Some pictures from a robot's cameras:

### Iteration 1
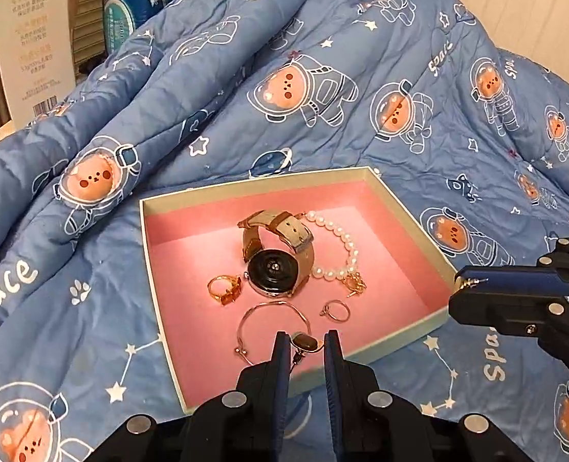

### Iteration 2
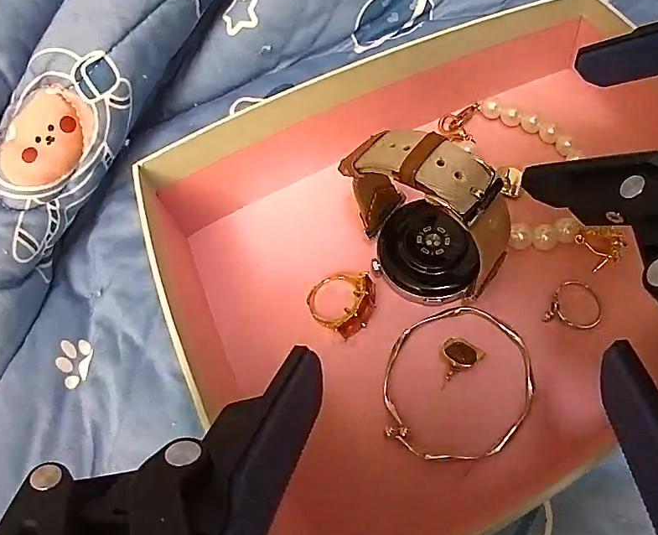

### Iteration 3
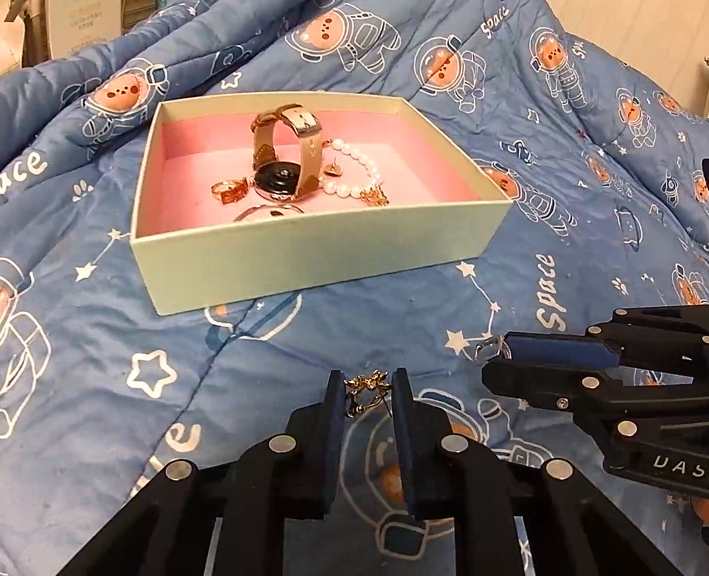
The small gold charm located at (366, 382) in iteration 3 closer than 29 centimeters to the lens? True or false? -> true
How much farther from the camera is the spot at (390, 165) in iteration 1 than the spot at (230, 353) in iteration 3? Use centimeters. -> 22.0 centimeters
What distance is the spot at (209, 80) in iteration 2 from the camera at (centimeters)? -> approximately 23.7 centimeters
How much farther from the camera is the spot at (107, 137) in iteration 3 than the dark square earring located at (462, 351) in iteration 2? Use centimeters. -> 3.0 centimeters
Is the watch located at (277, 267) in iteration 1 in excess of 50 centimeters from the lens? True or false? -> false
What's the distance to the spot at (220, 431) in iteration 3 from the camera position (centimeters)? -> approximately 12.0 centimeters
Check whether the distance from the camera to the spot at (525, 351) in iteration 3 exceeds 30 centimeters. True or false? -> false
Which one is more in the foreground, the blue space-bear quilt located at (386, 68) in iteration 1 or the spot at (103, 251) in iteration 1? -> the spot at (103, 251) in iteration 1
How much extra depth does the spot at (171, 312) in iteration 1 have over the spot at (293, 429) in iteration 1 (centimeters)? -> approximately 4.3 centimeters
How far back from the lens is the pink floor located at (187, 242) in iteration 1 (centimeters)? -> approximately 24.9 centimeters
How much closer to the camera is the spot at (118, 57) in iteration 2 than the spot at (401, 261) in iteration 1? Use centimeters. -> 7.3 centimeters
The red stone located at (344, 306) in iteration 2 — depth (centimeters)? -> approximately 18.5 centimeters
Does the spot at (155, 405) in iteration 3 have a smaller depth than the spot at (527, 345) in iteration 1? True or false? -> true
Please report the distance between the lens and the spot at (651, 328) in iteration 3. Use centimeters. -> approximately 11.8 centimeters
